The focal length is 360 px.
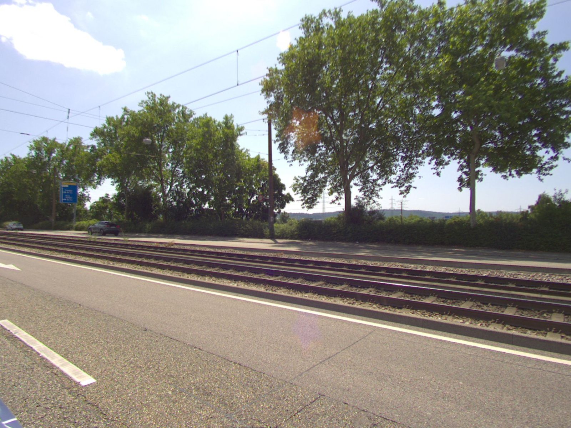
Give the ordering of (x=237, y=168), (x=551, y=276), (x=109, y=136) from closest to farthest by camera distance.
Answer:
(x=551, y=276), (x=237, y=168), (x=109, y=136)

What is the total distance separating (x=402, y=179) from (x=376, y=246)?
20.2 feet

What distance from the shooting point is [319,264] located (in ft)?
42.4

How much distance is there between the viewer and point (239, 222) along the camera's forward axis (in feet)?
118

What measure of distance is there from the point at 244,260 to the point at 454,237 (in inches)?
627

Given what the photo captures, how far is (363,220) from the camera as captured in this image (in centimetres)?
2845

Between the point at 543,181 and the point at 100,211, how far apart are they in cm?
6605

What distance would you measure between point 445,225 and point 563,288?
52.3 feet

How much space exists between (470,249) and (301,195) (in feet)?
50.2

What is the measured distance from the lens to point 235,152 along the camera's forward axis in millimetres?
36930

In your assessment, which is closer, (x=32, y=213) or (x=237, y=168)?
(x=237, y=168)

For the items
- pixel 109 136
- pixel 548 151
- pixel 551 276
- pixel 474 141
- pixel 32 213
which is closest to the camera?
pixel 551 276

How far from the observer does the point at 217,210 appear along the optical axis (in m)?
37.1

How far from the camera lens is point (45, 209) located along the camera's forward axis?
62.9 m

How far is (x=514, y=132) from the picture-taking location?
23.1 metres

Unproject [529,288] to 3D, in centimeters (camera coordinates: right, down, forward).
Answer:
(594, 177, 909)

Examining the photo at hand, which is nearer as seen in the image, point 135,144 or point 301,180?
point 301,180

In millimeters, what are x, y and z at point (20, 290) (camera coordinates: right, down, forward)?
(-5667, 1585, 7285)

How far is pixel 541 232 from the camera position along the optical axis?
21100 millimetres

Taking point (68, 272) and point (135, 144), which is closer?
point (68, 272)

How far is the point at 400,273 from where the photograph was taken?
436 inches

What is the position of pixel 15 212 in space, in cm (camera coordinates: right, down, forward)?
(-5680, -41, 7160)

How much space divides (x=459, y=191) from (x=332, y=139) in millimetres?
11297
